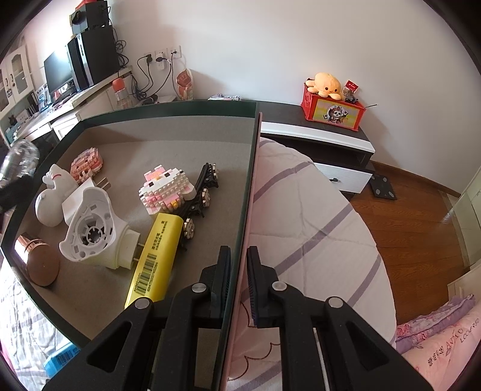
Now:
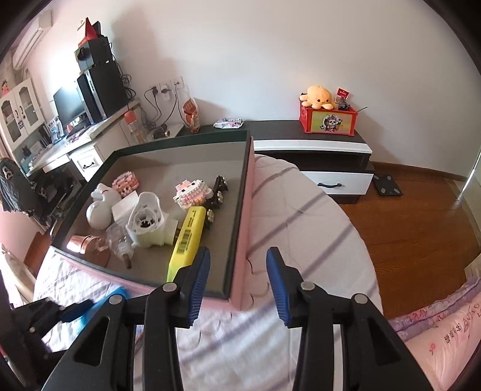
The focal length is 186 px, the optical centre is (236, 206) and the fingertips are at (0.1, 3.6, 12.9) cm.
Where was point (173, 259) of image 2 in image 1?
[130, 299]
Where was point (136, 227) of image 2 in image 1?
[77, 242]
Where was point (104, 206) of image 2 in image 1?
[55, 197]
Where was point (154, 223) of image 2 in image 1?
[104, 235]
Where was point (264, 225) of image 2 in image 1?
[270, 249]
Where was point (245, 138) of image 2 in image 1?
[253, 114]
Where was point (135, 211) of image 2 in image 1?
[78, 216]
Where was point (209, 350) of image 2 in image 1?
out of view
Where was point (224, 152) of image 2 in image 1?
[217, 130]
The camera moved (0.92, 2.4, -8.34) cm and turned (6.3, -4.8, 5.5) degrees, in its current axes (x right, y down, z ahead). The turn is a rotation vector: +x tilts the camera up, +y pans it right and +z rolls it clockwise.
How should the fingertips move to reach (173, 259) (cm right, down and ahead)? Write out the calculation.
Match in image 1: (130, 299)
Lens distortion: too large to triangulate
Estimated depth ≈ 17.7 cm
Right of the camera ≈ -6.5 cm
Down from the camera ≈ 5.4 cm
Offset = (right, down, depth) − fingertips = (-6.5, 5.4, 17.7) − (0.1, 3.6, 12.9) = (-6.6, 1.8, 4.8) cm
Would closing now pinch that exact spot? no
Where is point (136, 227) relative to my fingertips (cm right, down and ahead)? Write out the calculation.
Match in image 1: (77, 242)
Lens distortion: too large to triangulate
Estimated depth ≈ 18.1 cm
Right of the camera ≈ -11.0 cm
Down from the camera ≈ 2.4 cm
Offset = (right, down, depth) − fingertips = (-11.0, 2.4, 18.1) − (0.1, 3.6, 12.9) = (-11.1, -1.2, 5.2) cm
Would closing now pinch that exact spot? no
